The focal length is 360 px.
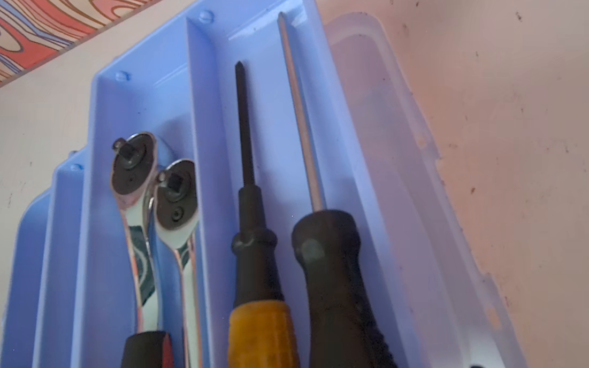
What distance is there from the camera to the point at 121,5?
1.704 ft

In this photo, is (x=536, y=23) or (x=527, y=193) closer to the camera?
(x=527, y=193)

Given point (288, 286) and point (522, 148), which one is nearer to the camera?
point (288, 286)

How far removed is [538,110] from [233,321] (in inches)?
7.79

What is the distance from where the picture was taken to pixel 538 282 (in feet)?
0.569

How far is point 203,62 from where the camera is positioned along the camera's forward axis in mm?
171

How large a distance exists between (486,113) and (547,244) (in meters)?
0.080

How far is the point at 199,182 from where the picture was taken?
0.441 feet

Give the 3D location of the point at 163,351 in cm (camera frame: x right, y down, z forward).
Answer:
(-4.5, 5.5, 12.9)

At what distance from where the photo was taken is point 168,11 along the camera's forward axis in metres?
0.439

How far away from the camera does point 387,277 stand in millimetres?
90

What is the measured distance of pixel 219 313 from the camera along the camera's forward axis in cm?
11.7

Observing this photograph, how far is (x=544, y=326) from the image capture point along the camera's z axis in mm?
167

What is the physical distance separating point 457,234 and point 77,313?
7.31 inches

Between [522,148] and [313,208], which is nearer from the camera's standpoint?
[313,208]

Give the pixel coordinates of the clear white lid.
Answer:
[412,197]

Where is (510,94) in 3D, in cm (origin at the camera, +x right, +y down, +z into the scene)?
(13.1, -5.1, 20.7)

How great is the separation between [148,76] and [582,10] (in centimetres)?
25.2
